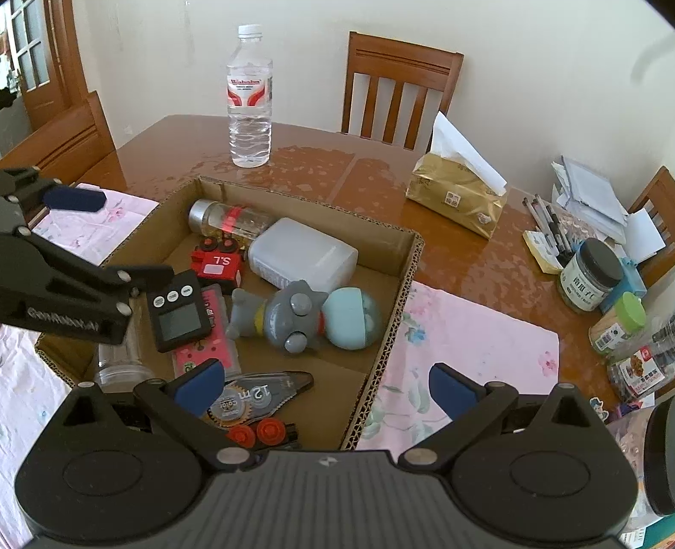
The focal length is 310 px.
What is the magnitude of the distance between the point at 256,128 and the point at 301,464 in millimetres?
450

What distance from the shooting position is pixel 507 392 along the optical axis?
0.264ft

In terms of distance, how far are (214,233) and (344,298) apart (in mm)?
149

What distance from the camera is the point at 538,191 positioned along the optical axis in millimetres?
1080

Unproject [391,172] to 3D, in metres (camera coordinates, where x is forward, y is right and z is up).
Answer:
(0.477, 0.084, 0.161)

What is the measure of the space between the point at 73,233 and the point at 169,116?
398 mm

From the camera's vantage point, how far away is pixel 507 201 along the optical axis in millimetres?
468

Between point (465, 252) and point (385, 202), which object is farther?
point (385, 202)

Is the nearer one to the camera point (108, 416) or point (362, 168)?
point (108, 416)

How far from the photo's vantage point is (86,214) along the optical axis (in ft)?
1.20

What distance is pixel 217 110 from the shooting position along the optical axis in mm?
1264

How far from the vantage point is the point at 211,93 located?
1.20m

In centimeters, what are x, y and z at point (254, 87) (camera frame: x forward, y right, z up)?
(35.9, -10.7, 24.9)

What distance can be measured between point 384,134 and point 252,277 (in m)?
0.97

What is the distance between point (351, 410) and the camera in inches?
8.85

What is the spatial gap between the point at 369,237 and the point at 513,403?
235 mm

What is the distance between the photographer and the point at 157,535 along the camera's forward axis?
0.03 metres

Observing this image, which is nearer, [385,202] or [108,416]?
[108,416]

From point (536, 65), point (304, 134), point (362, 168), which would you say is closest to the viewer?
point (362, 168)

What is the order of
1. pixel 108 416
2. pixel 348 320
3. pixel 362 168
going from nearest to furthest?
pixel 108 416, pixel 348 320, pixel 362 168

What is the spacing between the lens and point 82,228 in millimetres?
349

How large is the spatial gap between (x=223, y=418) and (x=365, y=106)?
1098 mm

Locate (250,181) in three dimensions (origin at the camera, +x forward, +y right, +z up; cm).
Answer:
(43.6, -12.5, 13.6)
